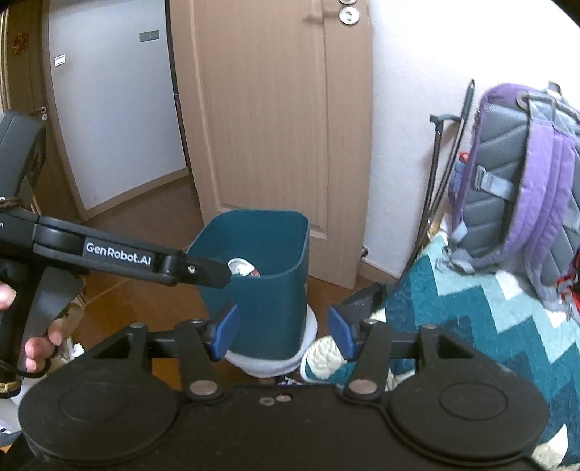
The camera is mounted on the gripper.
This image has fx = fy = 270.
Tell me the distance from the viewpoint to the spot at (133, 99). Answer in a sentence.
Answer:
From where the picture was taken, the spot at (133, 99) is about 162.9 cm away.
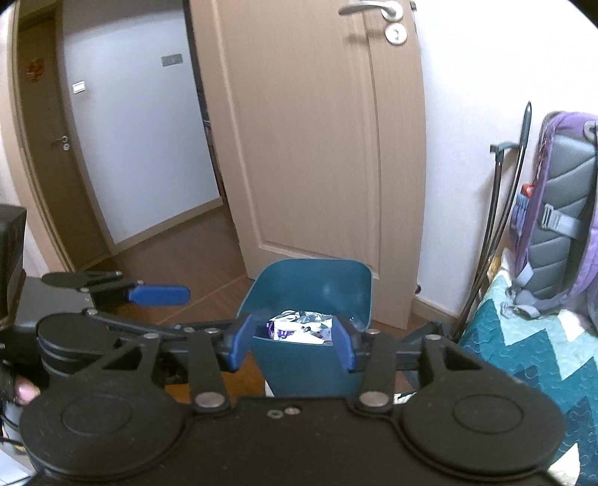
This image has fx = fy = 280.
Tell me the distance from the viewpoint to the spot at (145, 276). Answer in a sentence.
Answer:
From where the picture was taken, the spot at (145, 276) is about 149.1 cm away.
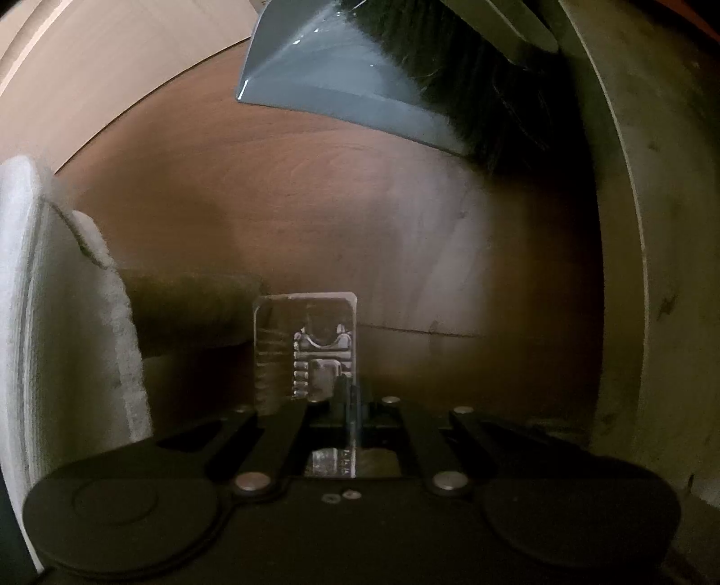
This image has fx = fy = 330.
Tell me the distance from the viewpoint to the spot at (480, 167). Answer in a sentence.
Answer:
From where the picture was taken, the spot at (480, 167) is about 20.7 cm away.
